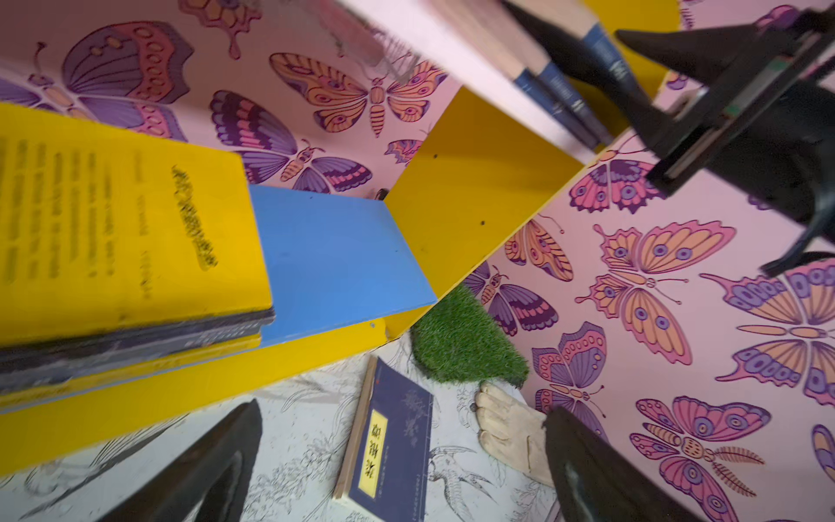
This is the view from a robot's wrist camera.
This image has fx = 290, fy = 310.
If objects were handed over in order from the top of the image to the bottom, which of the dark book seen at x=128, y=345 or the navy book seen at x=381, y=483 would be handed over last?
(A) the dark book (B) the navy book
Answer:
(B)
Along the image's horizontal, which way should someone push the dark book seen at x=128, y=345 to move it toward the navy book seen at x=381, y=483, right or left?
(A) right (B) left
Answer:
(A)
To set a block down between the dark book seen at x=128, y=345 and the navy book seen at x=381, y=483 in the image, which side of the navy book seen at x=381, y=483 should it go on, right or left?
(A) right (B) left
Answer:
(B)
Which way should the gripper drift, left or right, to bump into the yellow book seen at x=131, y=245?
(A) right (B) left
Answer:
(B)
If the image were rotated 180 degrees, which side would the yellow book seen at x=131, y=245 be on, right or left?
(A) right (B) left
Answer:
(A)
